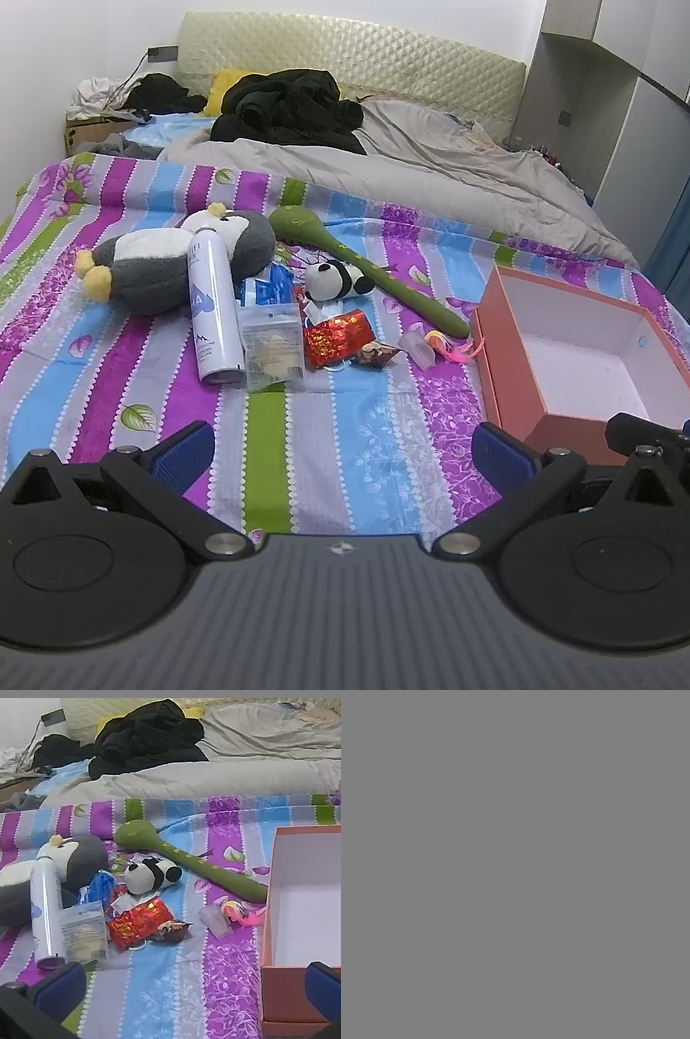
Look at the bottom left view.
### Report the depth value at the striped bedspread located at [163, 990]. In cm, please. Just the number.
45.0

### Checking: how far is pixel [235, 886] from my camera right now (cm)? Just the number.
59.2

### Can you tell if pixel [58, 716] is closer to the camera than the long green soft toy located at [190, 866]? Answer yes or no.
no

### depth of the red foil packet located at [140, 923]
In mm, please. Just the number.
547

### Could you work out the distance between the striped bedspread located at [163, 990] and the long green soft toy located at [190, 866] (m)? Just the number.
0.289

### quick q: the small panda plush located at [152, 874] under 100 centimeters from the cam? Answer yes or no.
yes

